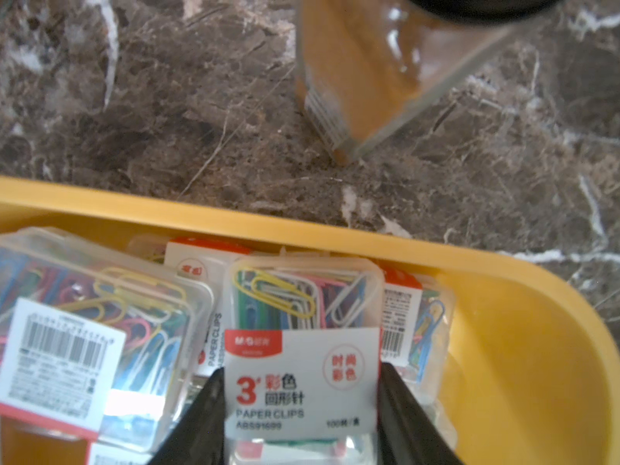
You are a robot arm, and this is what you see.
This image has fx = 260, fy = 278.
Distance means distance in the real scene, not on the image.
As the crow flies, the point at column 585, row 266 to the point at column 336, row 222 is 0.139 m.
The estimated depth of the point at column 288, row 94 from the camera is 0.127 m.
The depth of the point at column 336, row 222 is 0.133 m.
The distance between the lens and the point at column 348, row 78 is 0.065 m.
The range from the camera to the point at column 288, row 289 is 0.082 m.
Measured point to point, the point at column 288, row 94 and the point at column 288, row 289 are 0.092 m apart.
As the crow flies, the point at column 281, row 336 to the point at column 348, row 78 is 0.069 m.
